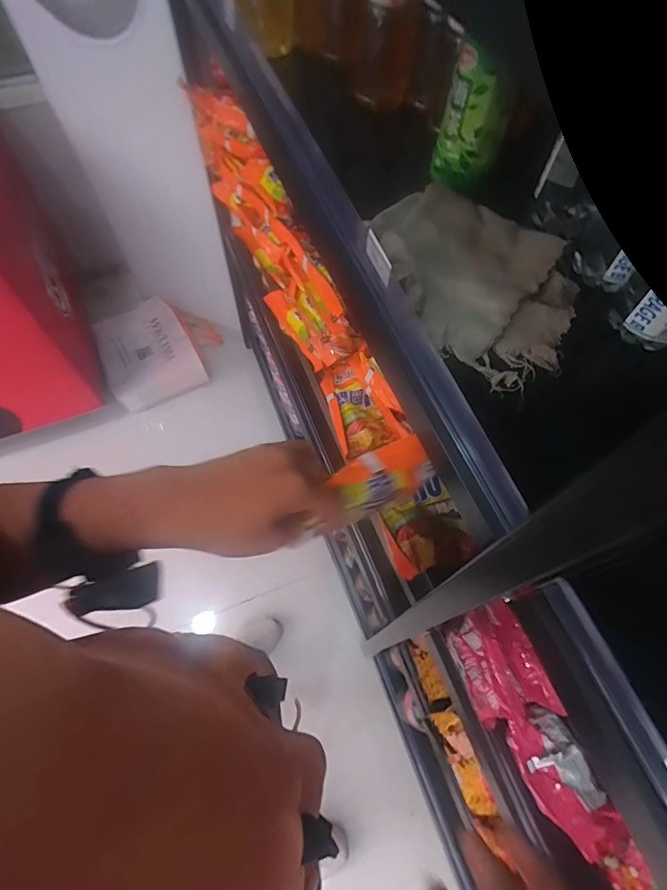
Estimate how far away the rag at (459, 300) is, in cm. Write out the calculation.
Edges: (408, 195), (522, 391)
Real span: about 19.9 cm
Apparent span = sqrt((522 - 408)^2 + (391 - 195)^2) = 227 px
Focal length: about 450 px
Distance from the camera = focal length * real span / apparent span = 450 * 19.9 / 227 = 39.4 cm
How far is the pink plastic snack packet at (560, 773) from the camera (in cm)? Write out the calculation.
Edges: (527, 705), (617, 854)
Real span: about 16.3 cm
Apparent span = sqrt((617 - 527)^2 + (854 - 705)^2) = 174 px
Distance from the camera = focal length * real span / apparent span = 450 * 16.3 / 174 = 42.2 cm
